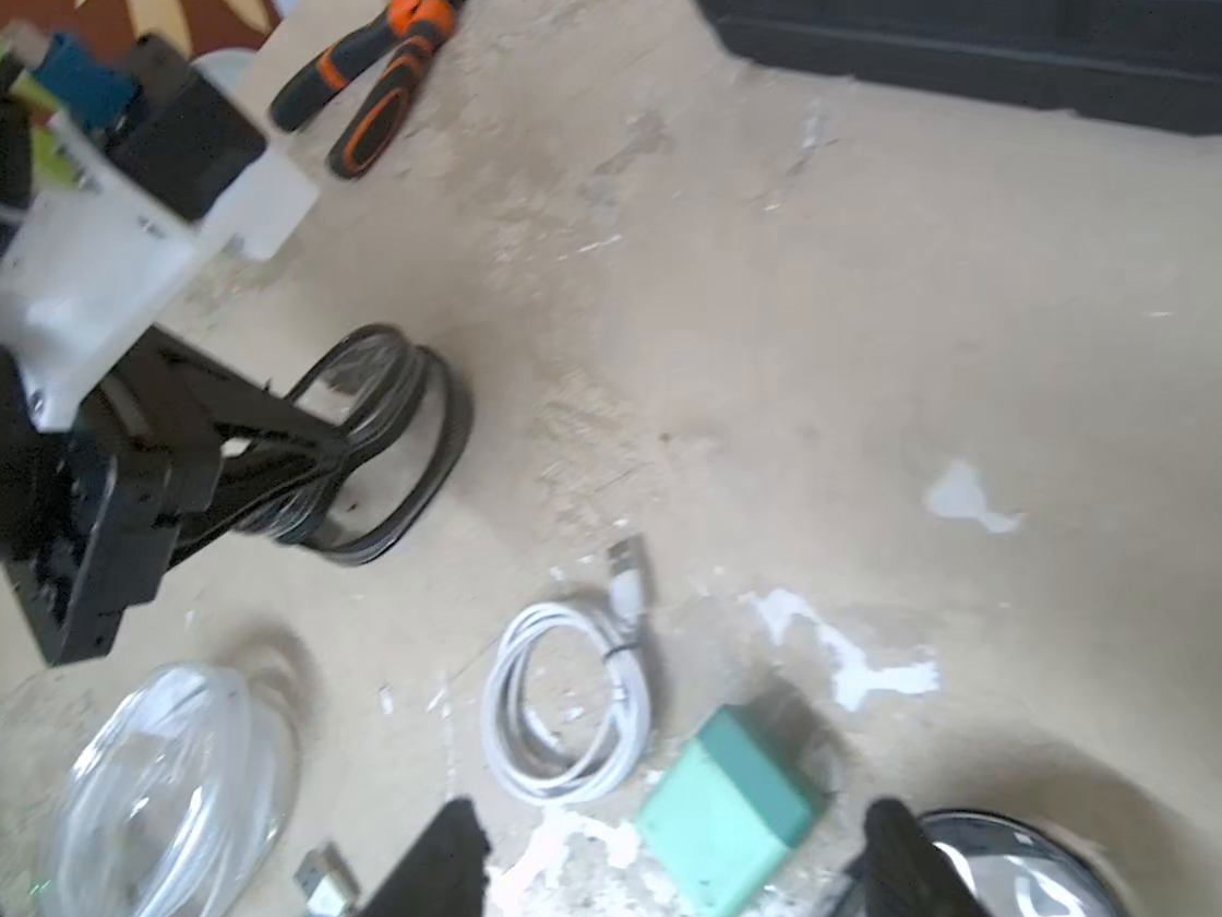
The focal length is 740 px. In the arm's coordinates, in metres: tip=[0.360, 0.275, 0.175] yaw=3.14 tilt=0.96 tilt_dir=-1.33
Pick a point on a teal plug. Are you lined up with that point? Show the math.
Teal plug: at (730, 820)
Where the gripper would land if lowered vertically: (842, 827)
Gap right in the picture ≈ -0.029 m
Gap up in the picture ≈ 0.002 m
Picture right, in the arm's axes = (cos(yaw), sin(yaw)) = (cos(3.14), sin(3.14)) = (-1.000, 0.002)
Picture up, in the arm's axes = (-sin(yaw), cos(yaw)) = (-0.002, -1.000)
Move = gap right * picture right + gap up * picture up = -0.029 * (-1.000, 0.002) + 0.002 * (-0.002, -1.000) = (0.029, -0.002) m
Goal = tip + move = (0.360, 0.275) + (0.029, -0.002) = (0.389, 0.273) m
Length of the move = sqrt(0.029^2 + (-0.002)^2) = 0.029 m
Lined up (within 0.02 m)? 0.029 >= 0.02, so no
